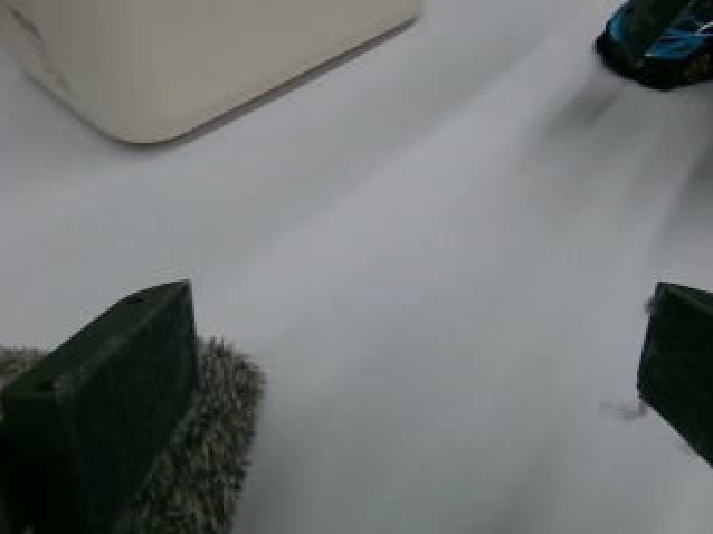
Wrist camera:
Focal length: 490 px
From the viewpoint of this shot, is pixel (407, 515) under 9 in away? (yes/no) Yes
Estimate how far from the lens the car at pixel (687, 45) is. I need it in inches. Just the number. 10.6
Which is the more faraway one, pixel (506, 121) or pixel (65, 251)? pixel (506, 121)
Report the depth difference of pixel (202, 193) with respect to pixel (448, 439). I need it in inches. Just the number. 3.2
